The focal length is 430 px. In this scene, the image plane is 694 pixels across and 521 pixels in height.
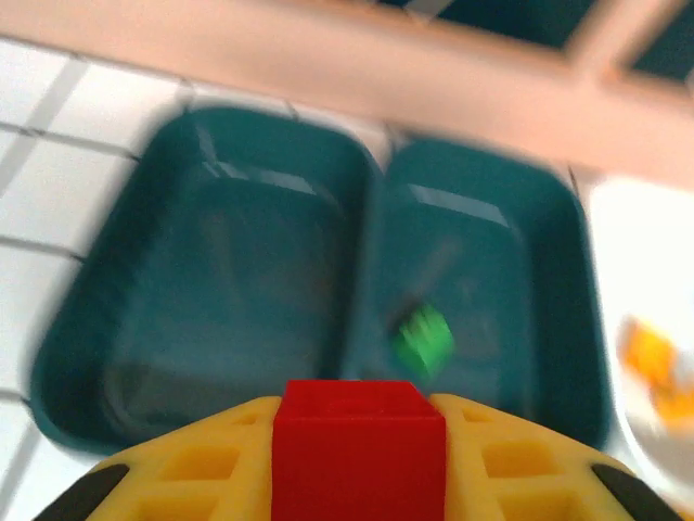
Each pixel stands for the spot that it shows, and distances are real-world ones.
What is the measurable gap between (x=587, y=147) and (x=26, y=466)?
50.9 centimetres

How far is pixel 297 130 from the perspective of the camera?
1.061 feet

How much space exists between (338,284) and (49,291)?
0.656 ft

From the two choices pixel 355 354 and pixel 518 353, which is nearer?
pixel 355 354

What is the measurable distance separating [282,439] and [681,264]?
0.49 metres

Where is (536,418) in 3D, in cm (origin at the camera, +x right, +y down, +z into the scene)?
(13.8, 11.2, 30.8)

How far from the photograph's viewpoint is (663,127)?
15.35 inches

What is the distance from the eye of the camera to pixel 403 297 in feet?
1.10

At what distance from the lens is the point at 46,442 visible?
0.816 ft

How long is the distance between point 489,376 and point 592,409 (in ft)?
0.24

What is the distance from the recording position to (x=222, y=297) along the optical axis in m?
0.31

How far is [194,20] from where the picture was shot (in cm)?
35.3

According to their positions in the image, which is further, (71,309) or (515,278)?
(515,278)

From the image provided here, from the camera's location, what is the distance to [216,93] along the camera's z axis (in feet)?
1.33

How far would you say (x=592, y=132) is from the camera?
1.321 ft

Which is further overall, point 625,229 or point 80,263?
point 625,229

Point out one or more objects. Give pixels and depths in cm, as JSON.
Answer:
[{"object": "red brick", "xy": [358, 450], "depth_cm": 6.4}]

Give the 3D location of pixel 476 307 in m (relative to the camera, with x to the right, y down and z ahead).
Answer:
(0.106, 0.036, 0.346)
